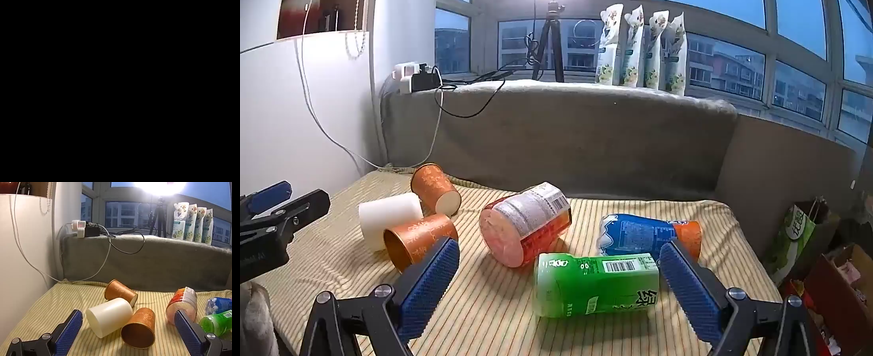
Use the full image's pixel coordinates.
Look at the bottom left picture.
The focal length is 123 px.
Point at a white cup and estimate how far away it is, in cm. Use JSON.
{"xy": [109, 316], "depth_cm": 24.7}
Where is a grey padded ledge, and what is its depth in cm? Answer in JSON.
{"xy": [151, 260], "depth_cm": 48.1}
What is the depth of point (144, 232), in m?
1.212
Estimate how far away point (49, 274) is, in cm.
48.3
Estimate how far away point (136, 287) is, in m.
0.518
